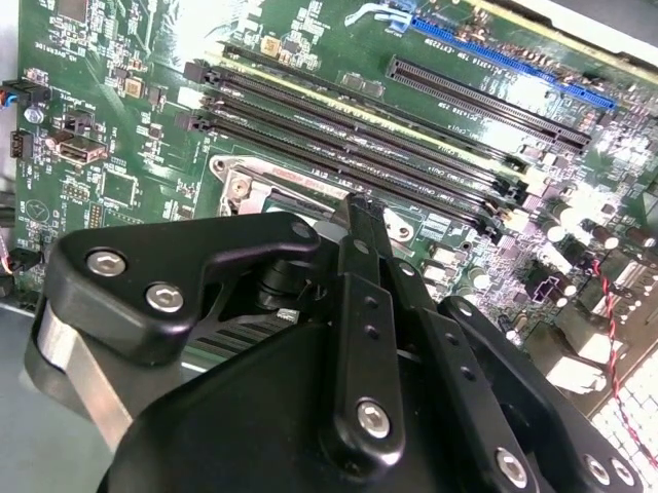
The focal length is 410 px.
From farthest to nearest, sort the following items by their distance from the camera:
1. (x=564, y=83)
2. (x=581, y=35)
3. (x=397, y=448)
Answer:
(x=564, y=83), (x=581, y=35), (x=397, y=448)

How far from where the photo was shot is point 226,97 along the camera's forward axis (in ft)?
0.569

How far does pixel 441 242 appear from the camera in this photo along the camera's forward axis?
0.665 ft

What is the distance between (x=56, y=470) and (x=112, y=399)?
0.148 meters

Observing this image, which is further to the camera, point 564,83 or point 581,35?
point 564,83

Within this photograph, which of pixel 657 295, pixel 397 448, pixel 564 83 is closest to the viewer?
pixel 397 448

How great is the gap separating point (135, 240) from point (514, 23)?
10.2 cm

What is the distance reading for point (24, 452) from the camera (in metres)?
0.172

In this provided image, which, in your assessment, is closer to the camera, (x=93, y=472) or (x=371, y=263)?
(x=371, y=263)

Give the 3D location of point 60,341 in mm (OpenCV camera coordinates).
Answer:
(-49, 18, 74)

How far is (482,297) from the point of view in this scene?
0.704ft

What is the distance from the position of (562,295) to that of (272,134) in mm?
160

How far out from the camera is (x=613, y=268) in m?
0.194

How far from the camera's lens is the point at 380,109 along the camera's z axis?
175mm

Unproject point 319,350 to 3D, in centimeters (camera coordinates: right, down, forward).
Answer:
(-0.2, 2.2, 8.4)

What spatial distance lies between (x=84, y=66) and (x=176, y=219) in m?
0.078

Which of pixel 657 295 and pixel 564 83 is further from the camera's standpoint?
pixel 657 295

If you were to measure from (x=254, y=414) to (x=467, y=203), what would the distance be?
0.154m

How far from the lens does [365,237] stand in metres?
0.133

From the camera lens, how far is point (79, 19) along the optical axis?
0.169m

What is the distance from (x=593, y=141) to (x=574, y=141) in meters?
0.017

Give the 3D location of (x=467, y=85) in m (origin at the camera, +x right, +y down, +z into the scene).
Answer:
(0.057, -0.064, 0.164)

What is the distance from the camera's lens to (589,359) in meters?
0.196
